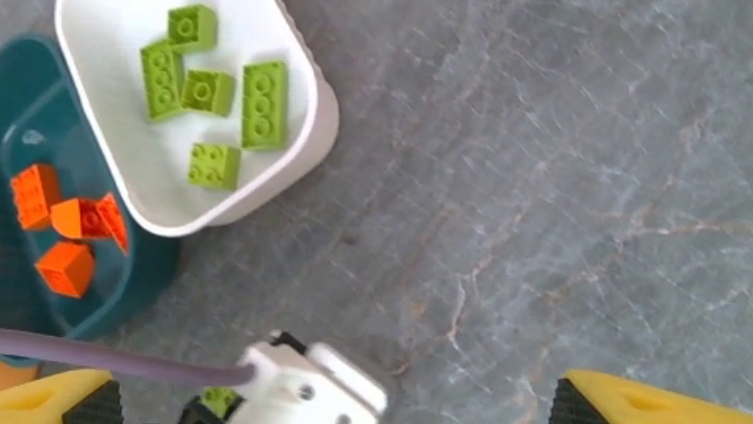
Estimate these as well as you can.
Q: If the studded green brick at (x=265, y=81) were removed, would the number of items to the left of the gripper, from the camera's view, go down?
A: Yes
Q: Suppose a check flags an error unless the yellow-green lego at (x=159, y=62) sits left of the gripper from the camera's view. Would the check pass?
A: Yes
